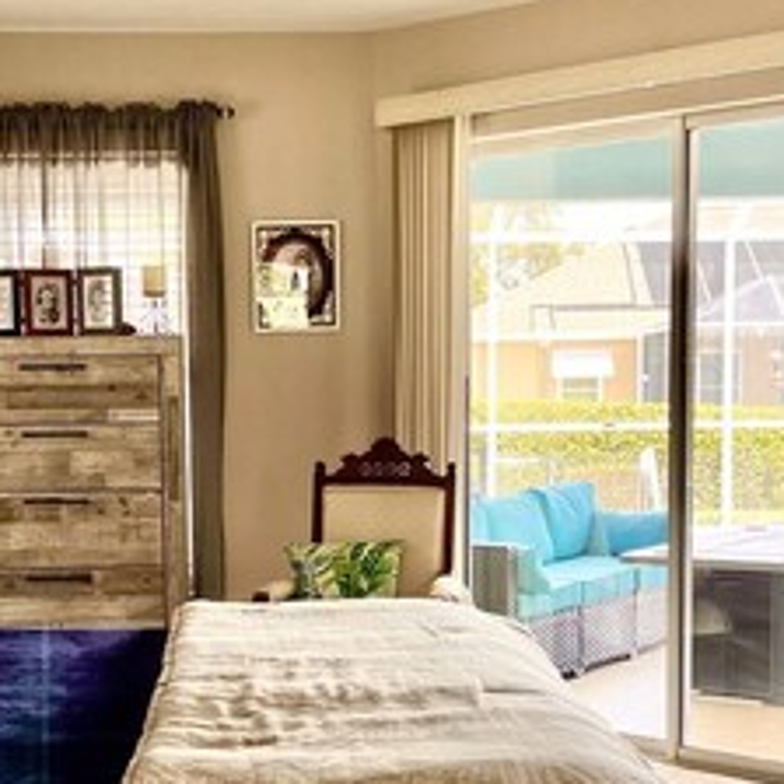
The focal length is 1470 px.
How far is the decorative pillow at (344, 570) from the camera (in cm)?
482.0
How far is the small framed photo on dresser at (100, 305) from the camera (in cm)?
550.0
